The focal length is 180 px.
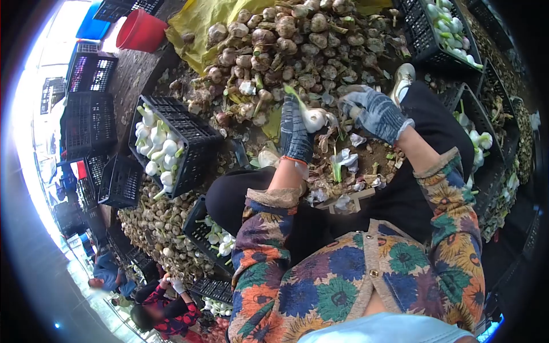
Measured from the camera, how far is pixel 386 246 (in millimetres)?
224

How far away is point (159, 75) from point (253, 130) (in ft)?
2.407

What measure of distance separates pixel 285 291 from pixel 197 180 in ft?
2.408

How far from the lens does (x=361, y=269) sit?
20.7 centimetres

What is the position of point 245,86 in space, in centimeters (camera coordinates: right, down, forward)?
(-10.8, -29.9, 57.6)

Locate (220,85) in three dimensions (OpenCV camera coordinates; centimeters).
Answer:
(-23.3, -35.1, 64.9)

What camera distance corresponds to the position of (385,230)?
326mm

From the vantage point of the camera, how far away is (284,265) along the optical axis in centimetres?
31.7

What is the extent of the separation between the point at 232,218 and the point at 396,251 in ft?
1.068

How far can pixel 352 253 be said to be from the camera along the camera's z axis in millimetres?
244

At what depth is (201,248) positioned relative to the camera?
0.698 m

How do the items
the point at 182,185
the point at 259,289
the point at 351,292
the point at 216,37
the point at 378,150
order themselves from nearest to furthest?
the point at 351,292, the point at 259,289, the point at 216,37, the point at 378,150, the point at 182,185

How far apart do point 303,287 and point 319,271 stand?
36mm

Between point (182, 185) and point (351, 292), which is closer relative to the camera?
point (351, 292)

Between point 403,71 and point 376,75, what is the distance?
0.398ft

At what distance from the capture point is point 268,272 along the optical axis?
0.255m

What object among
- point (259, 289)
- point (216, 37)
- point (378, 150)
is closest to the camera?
point (259, 289)

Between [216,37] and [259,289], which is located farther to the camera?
[216,37]

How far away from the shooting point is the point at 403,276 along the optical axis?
0.523ft

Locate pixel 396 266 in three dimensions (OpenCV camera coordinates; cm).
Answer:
(17.7, 14.1, 18.4)

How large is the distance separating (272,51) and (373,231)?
62.8 centimetres

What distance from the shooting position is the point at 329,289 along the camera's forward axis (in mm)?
192

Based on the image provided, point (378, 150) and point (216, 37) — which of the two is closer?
point (216, 37)
